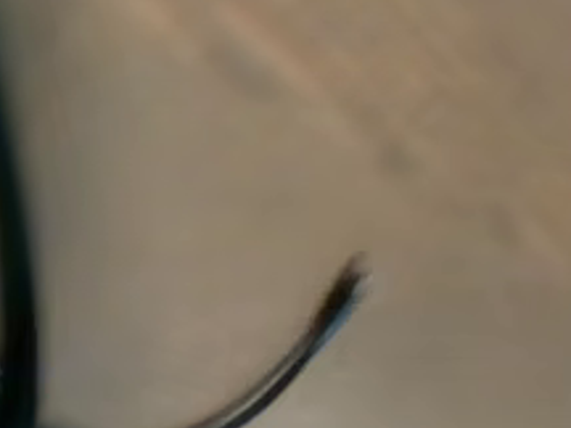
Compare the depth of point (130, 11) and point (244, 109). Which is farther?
point (244, 109)
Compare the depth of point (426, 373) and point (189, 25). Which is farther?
point (426, 373)
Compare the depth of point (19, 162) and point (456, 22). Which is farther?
point (456, 22)
